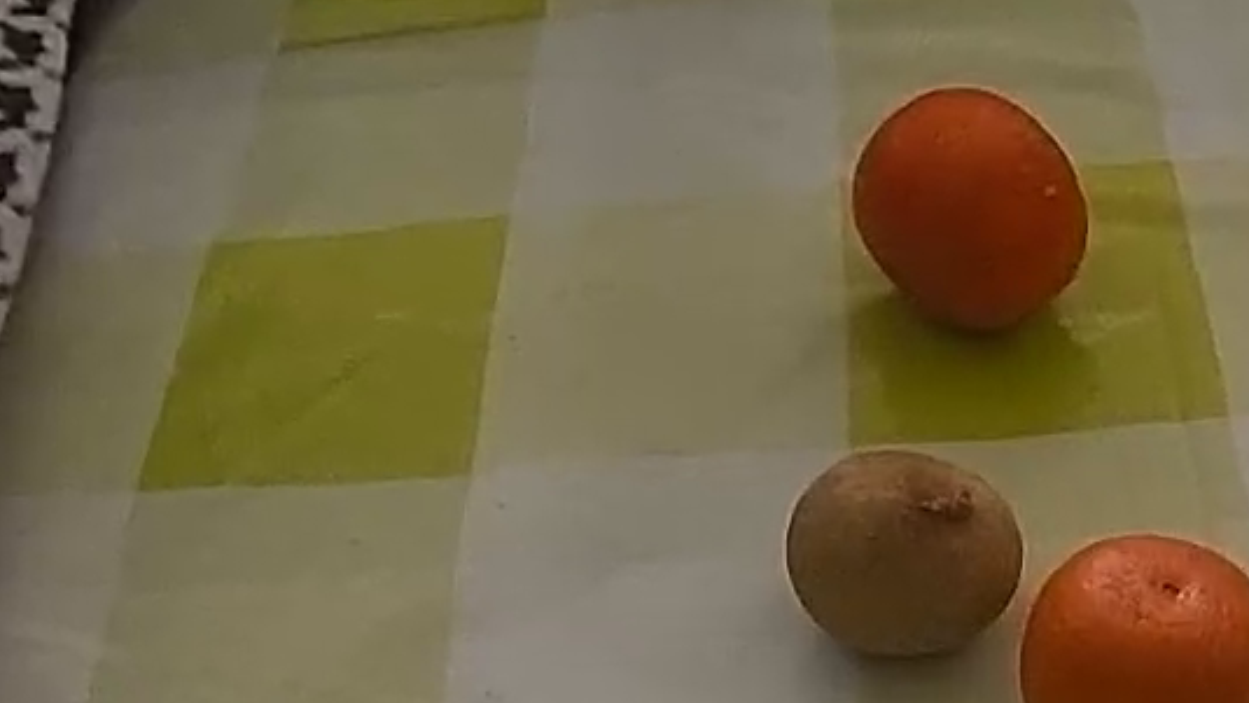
Input: Which of the image's two halves, right or left, should you print if you want the brown kiwi in the print?
Output: Right
Input: Between the brown kiwi and the image centre, which has the smaller pixel x-coordinate, the object or the centre?
Output: The centre
